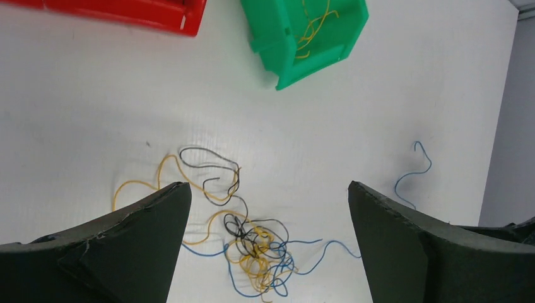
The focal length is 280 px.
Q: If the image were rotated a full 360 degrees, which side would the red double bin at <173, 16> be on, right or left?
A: Left.
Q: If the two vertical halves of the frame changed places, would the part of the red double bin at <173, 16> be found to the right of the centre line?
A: Yes.
